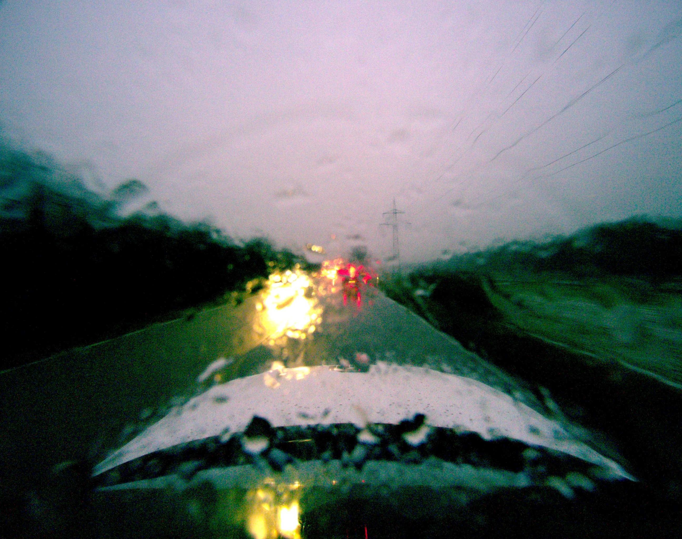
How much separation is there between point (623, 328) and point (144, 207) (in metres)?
32.3

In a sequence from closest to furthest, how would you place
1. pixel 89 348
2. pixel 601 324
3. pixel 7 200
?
pixel 89 348 < pixel 7 200 < pixel 601 324

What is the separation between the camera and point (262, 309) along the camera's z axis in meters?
9.94

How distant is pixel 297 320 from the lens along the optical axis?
26.1 ft

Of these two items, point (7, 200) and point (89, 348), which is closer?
point (89, 348)

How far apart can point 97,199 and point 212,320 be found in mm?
8915

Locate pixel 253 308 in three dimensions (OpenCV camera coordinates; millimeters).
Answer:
(-3769, 1641, 10380)

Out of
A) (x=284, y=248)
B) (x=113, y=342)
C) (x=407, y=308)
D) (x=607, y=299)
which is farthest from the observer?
(x=284, y=248)

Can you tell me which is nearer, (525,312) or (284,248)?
(525,312)

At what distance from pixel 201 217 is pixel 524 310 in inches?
1235

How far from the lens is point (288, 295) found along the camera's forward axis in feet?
54.9

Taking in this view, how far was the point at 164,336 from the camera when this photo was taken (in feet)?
20.5

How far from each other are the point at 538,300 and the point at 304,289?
32.7 metres

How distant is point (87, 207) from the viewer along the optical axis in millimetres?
10512

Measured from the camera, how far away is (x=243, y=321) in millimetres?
7742

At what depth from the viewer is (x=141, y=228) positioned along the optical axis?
45.3 feet

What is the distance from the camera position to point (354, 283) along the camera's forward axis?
2056 centimetres

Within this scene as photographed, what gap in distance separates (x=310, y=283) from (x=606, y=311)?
94.4 ft

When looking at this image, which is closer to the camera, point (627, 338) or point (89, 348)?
point (89, 348)

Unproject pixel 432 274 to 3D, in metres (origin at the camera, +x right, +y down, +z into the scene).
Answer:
(6.50, 0.46, 19.13)

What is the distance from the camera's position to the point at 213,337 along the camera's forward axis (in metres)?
5.91

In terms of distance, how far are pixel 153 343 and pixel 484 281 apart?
12978mm

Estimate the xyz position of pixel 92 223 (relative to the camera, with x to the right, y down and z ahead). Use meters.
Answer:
(-10.72, -1.86, 10.79)
